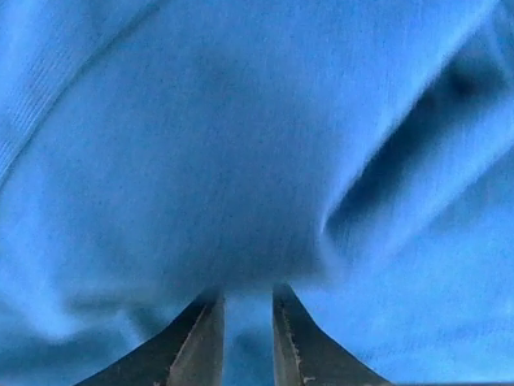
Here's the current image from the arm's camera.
From where the picture was taken, the blue cloth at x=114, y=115 is about 11.1cm away.
The side of the gripper that the blue cloth is on is the left.
